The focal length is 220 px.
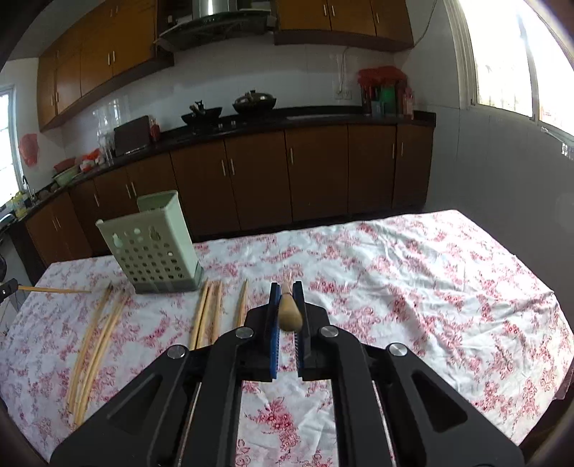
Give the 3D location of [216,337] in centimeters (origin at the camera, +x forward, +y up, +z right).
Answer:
(23.8, -12.6, -8.5)

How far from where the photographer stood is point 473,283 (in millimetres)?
252

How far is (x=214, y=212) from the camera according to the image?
147.3 cm

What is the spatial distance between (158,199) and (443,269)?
45.8 cm

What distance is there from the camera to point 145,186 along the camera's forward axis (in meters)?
1.295

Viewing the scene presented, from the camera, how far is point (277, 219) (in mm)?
1566

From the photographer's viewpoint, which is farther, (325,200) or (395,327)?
(325,200)

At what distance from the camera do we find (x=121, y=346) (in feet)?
0.701

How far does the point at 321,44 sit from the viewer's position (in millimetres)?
1369

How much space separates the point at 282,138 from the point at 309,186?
1.210ft

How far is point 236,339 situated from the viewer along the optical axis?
74 millimetres

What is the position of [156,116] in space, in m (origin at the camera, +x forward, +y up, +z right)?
(1.518, 1.032, -1.155)

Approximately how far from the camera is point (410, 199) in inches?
62.53

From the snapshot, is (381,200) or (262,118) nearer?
(262,118)

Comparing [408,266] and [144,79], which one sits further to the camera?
[144,79]

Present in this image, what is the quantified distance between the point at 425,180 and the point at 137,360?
1952 mm

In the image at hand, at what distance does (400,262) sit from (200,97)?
1.908 m

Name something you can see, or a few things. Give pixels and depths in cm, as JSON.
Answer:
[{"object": "worktop", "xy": [412, 273], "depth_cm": 30.3}, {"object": "rack", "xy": [154, 248], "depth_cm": 26.4}]
